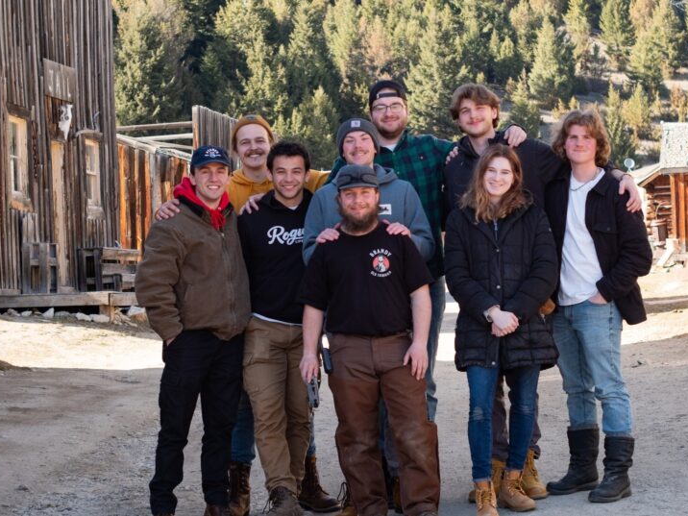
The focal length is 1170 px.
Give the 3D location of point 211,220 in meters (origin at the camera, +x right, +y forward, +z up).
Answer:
(-0.68, 6.06, 0.19)

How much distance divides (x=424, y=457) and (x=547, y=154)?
5.99ft

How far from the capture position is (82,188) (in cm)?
1908

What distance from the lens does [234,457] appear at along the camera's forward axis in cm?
626

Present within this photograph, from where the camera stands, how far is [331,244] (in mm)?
5828

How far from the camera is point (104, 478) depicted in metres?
7.36

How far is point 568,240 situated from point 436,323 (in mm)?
840

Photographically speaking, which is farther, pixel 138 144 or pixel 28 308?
pixel 138 144

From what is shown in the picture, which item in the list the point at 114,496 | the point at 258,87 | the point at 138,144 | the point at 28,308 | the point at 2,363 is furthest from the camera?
the point at 258,87

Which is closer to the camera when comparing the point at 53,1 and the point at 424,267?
the point at 424,267

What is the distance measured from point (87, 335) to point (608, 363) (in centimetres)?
1005

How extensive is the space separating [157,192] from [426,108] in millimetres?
44750

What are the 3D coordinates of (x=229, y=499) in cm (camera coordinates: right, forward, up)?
(-60, 612, -126)

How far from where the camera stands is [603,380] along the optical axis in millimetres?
6132

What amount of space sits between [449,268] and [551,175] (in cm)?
85

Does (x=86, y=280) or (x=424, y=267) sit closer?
(x=424, y=267)

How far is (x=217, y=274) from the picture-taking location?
6021 millimetres

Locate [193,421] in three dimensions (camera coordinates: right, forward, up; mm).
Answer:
(-1213, 9467, -1318)

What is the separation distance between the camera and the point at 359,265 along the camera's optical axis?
579 cm

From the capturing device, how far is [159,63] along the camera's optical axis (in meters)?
57.3

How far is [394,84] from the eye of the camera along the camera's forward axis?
259 inches

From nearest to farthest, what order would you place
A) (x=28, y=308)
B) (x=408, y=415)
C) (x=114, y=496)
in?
(x=408, y=415)
(x=114, y=496)
(x=28, y=308)

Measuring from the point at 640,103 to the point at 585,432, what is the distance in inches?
3011
